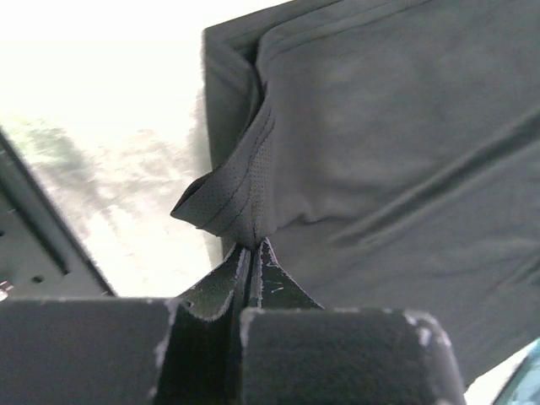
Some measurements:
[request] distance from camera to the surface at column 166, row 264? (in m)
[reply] 0.246
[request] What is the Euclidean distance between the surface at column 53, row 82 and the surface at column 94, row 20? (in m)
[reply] 0.038
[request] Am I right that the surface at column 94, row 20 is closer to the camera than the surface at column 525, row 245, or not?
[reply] yes
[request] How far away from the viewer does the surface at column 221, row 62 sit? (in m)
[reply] 0.186
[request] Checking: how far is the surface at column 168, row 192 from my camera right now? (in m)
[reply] 0.217
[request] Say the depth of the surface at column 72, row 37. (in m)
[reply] 0.162
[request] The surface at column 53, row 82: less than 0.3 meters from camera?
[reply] yes
